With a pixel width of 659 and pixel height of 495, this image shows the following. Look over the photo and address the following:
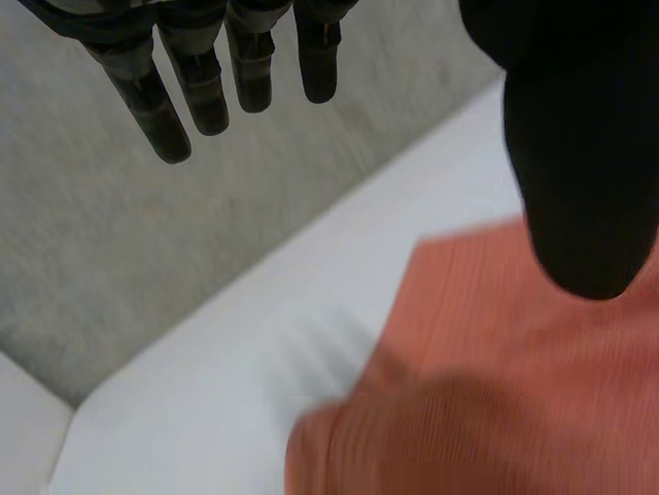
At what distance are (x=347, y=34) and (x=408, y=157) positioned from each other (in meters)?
0.209

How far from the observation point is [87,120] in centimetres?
51.6

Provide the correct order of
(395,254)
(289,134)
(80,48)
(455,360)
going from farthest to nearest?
(289,134), (80,48), (395,254), (455,360)

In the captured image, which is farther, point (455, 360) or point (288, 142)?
point (288, 142)

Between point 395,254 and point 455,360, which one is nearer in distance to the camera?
point 455,360

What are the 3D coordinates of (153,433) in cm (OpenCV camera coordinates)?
(-17.2, 17.8, 39.2)

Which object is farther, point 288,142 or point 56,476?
point 288,142

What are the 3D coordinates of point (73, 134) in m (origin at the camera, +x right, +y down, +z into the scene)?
(-0.330, -0.149, 0.514)

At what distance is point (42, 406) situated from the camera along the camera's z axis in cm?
51.9

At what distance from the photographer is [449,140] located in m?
0.611

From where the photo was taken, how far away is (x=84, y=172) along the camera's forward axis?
1.731 feet

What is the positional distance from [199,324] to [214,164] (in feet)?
0.753

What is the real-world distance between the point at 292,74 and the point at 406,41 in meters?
0.201

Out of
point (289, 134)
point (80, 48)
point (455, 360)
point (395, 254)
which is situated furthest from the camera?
point (289, 134)

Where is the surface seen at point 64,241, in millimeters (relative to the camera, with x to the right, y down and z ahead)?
(-357, -12, 537)

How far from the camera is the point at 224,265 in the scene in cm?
62.3

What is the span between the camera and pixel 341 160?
654 millimetres

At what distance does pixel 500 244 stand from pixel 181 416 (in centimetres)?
33.3

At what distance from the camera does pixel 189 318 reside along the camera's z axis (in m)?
0.609

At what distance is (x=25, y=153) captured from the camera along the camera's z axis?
500mm

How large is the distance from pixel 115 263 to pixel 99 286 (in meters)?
0.039

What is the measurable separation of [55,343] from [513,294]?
593 mm

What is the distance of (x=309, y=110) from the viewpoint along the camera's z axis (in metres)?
0.618
